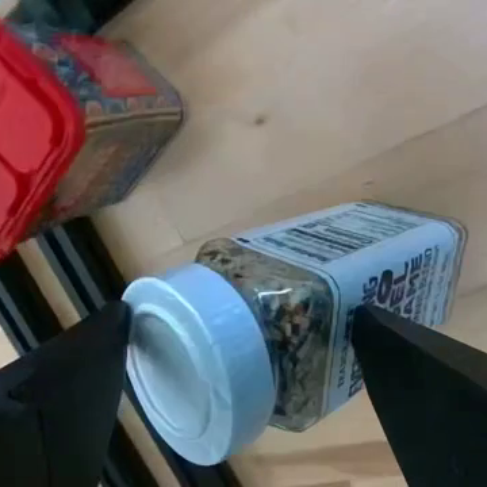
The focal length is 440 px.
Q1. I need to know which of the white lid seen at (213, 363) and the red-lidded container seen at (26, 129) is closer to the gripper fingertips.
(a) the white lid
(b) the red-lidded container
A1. a

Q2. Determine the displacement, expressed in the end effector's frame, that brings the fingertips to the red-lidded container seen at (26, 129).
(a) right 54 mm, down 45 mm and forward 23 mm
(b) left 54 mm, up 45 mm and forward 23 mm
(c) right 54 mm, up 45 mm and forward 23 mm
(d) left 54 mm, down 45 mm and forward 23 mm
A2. b

